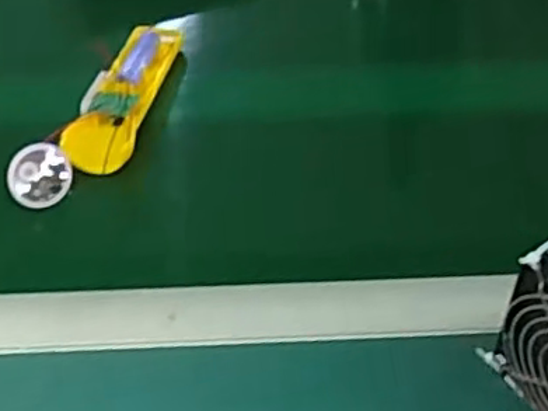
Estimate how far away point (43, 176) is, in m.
0.565
